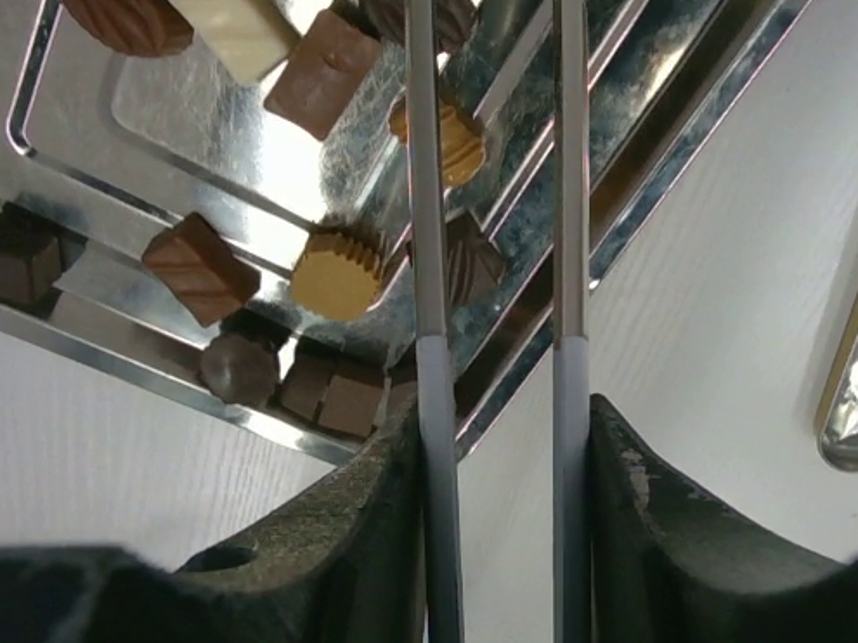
Looking through the camera, the chocolate near 212,281 is about 0.254 metres away.
The lateral shift required before the jaws line up with the steel tray near 120,142 is 0.128 metres left.
In the gripper's forward direction, the gap from the tips to the steel tray near 120,142 measures 0.118 metres.
